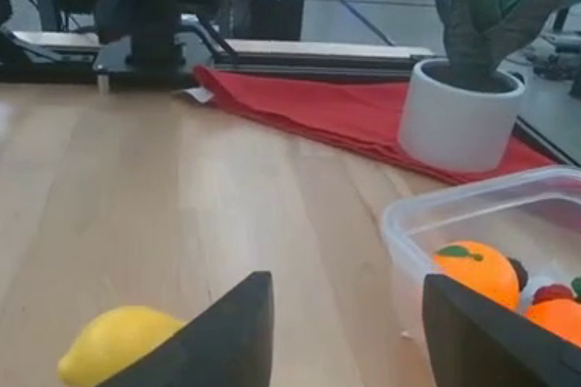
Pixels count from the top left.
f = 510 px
in-plane offset from the gripper axis to the lemon: left by 86 mm and down by 73 mm
the tupperware fingertip range: 255 mm
forward reach from the fingertips to the lemon: 92 mm
